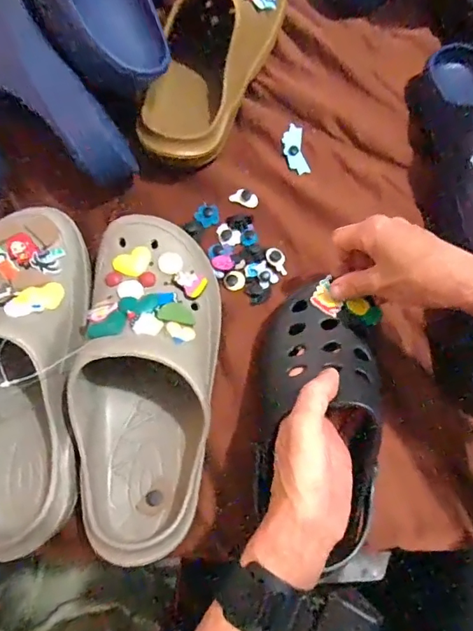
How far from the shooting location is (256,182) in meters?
0.508

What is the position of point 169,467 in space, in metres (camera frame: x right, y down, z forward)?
(-0.058, 0.132, 0.393)

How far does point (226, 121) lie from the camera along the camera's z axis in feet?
1.653

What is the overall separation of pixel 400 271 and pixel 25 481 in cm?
35.4

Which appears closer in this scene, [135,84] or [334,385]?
[334,385]

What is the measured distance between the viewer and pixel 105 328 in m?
0.366

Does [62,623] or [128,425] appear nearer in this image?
[128,425]

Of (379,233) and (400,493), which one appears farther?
(400,493)

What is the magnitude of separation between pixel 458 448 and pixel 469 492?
0.125 feet

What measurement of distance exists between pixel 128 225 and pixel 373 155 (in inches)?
11.45

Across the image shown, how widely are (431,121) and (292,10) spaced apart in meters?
0.240

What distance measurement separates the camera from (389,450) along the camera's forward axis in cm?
40.8

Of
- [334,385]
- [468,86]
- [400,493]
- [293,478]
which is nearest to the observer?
[293,478]

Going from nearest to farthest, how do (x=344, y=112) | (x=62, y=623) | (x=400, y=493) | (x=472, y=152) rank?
(x=400, y=493)
(x=472, y=152)
(x=344, y=112)
(x=62, y=623)

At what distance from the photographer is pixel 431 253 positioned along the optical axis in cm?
31.7

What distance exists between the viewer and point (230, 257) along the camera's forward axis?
47.3 cm

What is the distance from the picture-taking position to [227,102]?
498 millimetres

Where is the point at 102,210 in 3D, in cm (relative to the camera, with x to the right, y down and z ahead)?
(-14.3, -11.2, 50.6)

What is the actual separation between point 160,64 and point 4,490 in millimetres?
423

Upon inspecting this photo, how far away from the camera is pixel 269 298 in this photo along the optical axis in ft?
1.512

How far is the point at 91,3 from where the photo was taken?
0.442 metres

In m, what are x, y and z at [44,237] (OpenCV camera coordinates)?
(-0.170, -0.069, 0.424)

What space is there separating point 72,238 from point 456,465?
1.344ft
